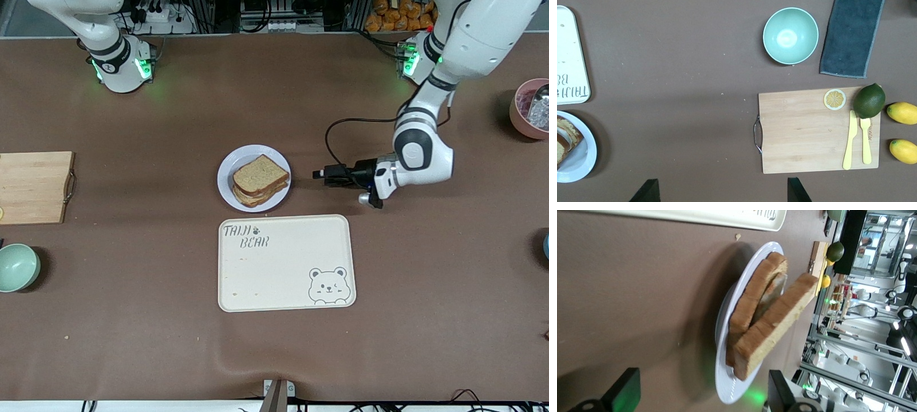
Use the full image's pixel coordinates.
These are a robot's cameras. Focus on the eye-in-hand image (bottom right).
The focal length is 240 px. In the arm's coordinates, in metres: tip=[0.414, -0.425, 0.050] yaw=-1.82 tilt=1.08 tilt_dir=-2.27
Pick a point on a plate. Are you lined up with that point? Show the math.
Plate: at (727, 377)
Where the gripper would land, going straight down: (644, 355)
Gap right in the image: about 0.090 m
Gap up in the image: about -0.093 m
Image right, in the arm's axes = (cos(yaw), sin(yaw)) = (cos(-1.82), sin(-1.82)) = (-0.247, -0.969)
Image up, in the arm's axes = (-sin(yaw), cos(yaw)) = (0.969, -0.247)
Move = gap right * image right + gap up * image up = 0.090 * (-0.247, -0.969) + (-0.093) * (0.969, -0.247) = (-0.112, -0.064) m
Goal = tip + move = (0.414, -0.425) + (-0.112, -0.064) = (0.302, -0.489) m
Length of the move = sqrt((-0.112)^2 + (-0.064)^2) = 0.129 m
Lined up (within 0.02 m)? 0.129 >= 0.02, so no
